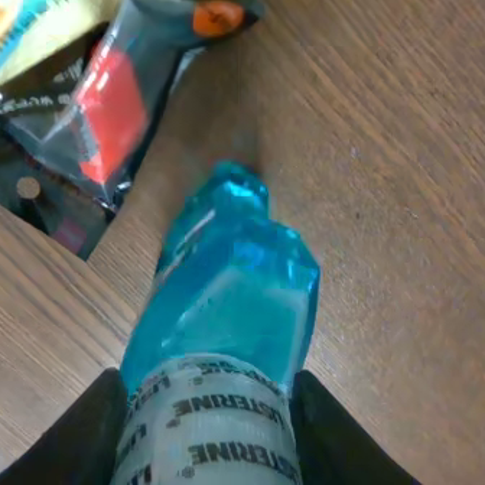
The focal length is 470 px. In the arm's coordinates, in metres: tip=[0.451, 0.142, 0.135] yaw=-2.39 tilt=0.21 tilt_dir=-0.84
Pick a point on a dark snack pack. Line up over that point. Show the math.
Dark snack pack: pixel (107, 110)
Going straight down, the gripper lands at: (202, 395)
Offset right in the image ~ -0.039 m
Offset up in the image ~ 0.058 m
Image right, in the arm's axes = (cos(yaw), sin(yaw)) = (cos(-2.39), sin(-2.39)) = (-0.731, -0.683)
Image up, in the arm's axes = (-sin(yaw), cos(yaw)) = (0.683, -0.731)
Move = offset right * image right + offset up * image up = -0.039 * (-0.731, -0.683) + 0.058 * (0.683, -0.731) = (0.068, -0.016) m
Goal = tip + move = (0.451, 0.142) + (0.068, -0.016) = (0.519, 0.126) m
Distance to move = sqrt(0.068**2 + (-0.016)**2) = 0.070 m
Lined up before moving (within 0.02 m)? 0.070 >= 0.02, so no
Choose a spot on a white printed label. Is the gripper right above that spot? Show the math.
White printed label: pixel (211, 430)
Going straight down, the gripper lands at: (202, 395)
Offset right in the image ~ 0.002 m
Offset up in the image ~ 0.006 m, ignoring height (the point only appears below the landing spot because of the viewpoint)
Image right, in the arm's axes = (cos(yaw), sin(yaw)) = (cos(-2.39), sin(-2.39)) = (-0.731, -0.683)
Image up, in the arm's axes = (-sin(yaw), cos(yaw)) = (0.683, -0.731)
Move = offset right * image right + offset up * image up = 0.002 * (-0.731, -0.683) + 0.006 * (0.683, -0.731) = (0.003, -0.006) m
Goal = tip + move = (0.451, 0.142) + (0.003, -0.006) = (0.454, 0.136) m
Distance to move = sqrt(0.003**2 + (-0.006)**2) = 0.007 m
Lined up (within 0.02 m)? 0.007 < 0.02, so yes
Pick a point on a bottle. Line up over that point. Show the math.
Bottle: pixel (230, 290)
Going straight down, the gripper lands at: (202, 395)
Offset right in the image ~ 0.007 m
Offset up in the image ~ 0.014 m
Image right, in the arm's axes = (cos(yaw), sin(yaw)) = (cos(-2.39), sin(-2.39)) = (-0.731, -0.683)
Image up, in the arm's axes = (-sin(yaw), cos(yaw)) = (0.683, -0.731)
Move = offset right * image right + offset up * image up = 0.007 * (-0.731, -0.683) + 0.014 * (0.683, -0.731) = (0.004, -0.015) m
Goal = tip + move = (0.451, 0.142) + (0.004, -0.015) = (0.455, 0.127) m
Distance to move = sqrt(0.004**2 + (-0.015)**2) = 0.016 m
Lined up before moving (within 0.02 m)? 0.016 < 0.02, so yes
